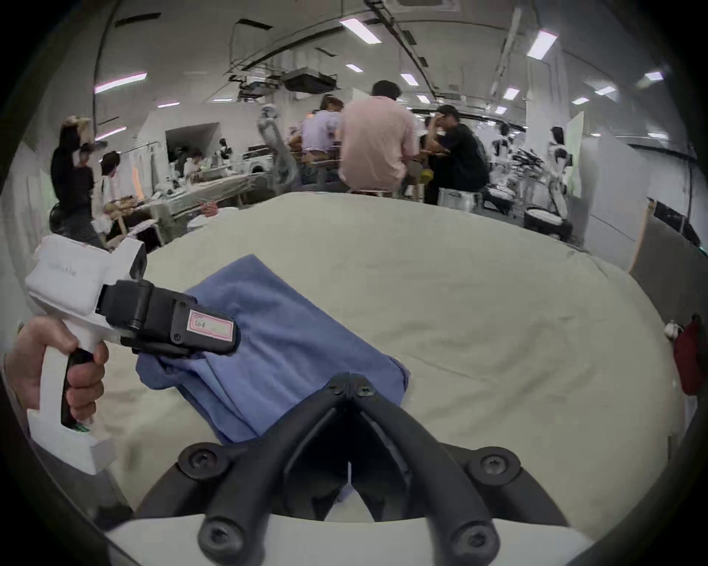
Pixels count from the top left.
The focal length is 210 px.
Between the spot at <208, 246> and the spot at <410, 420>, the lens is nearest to the spot at <410, 420>.
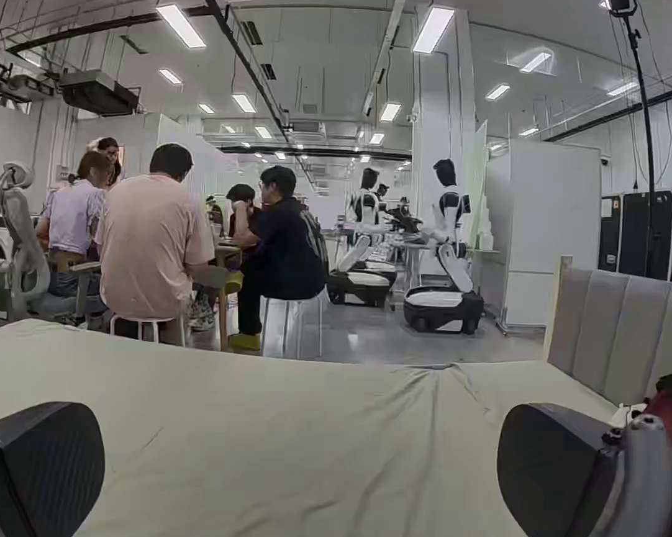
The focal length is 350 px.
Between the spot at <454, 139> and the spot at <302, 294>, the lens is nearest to the spot at <302, 294>.
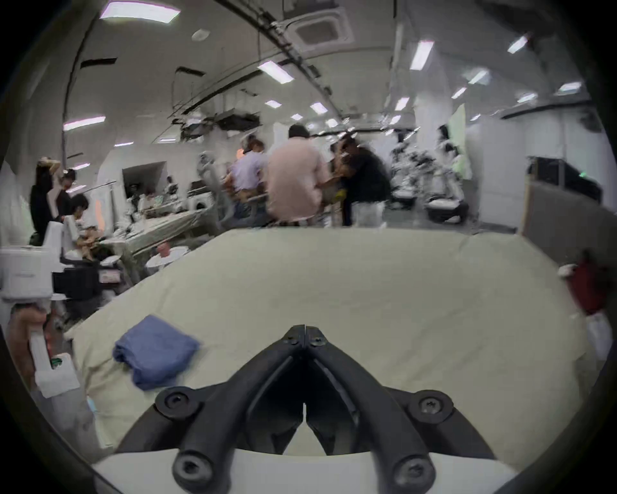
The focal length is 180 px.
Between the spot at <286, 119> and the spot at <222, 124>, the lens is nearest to the spot at <222, 124>.
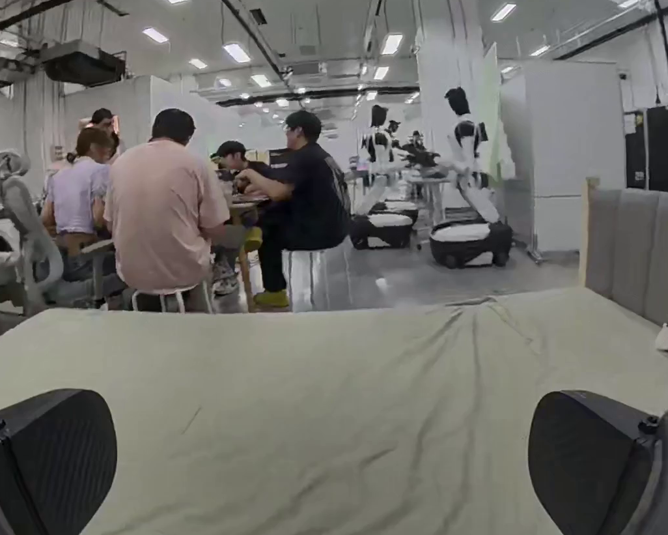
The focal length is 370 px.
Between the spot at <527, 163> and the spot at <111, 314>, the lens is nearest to the spot at <111, 314>.
